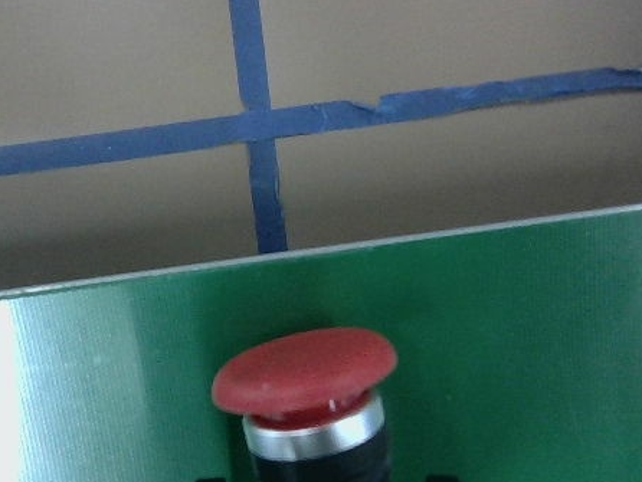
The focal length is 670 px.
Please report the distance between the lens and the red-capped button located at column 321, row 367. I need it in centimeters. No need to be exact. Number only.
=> 14
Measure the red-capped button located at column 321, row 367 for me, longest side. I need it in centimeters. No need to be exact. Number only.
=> 4
